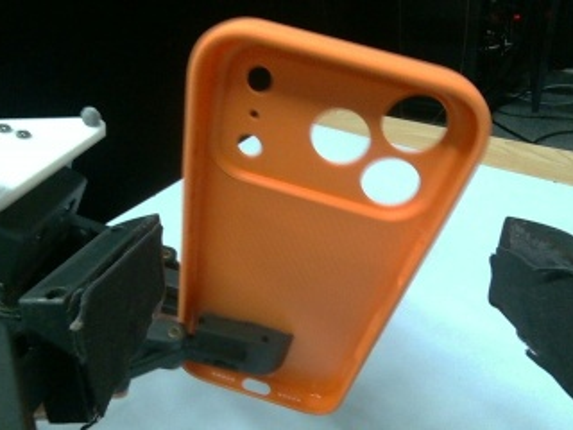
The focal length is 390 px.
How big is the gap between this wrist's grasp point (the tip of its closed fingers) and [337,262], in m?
0.020

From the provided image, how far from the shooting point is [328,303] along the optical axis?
141 mm

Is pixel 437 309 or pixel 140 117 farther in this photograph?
pixel 140 117

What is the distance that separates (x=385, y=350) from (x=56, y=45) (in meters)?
0.890

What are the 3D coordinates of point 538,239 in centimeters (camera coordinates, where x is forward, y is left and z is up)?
(7.8, -5.1, -0.5)

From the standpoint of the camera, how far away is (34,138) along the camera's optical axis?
13.1 cm

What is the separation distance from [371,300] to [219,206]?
0.061 meters

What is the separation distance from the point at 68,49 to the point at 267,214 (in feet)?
3.016

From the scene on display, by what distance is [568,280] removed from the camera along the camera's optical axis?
0.070 metres

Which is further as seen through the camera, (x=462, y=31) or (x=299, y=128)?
(x=462, y=31)

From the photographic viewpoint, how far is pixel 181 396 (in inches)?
11.33

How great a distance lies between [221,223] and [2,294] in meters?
0.081

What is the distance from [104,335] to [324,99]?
0.242ft

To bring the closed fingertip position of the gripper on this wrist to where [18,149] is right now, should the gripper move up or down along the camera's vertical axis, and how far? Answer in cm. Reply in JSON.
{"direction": "up", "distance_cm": 2.7}

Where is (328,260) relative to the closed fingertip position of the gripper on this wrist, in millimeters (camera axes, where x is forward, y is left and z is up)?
(17, -5, -9)

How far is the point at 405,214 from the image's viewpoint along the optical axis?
0.113m

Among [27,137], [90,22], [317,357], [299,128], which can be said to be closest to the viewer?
[299,128]

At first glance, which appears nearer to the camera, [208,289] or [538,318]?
[538,318]

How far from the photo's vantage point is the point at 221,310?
15.7 cm

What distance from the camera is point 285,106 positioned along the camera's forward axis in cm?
10.5

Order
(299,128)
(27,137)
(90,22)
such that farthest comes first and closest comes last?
(90,22) > (27,137) > (299,128)

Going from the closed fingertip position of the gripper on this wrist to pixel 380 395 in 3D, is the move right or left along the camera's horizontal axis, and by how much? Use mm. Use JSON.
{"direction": "right", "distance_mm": 53}

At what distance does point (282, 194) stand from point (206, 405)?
22.1 cm

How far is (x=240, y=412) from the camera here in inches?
10.56

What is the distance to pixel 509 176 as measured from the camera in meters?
0.403

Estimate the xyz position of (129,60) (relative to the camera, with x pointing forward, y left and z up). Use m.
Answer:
(0.949, 0.383, 0.379)

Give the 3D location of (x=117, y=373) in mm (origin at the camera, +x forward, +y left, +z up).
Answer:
(70, 31, -29)
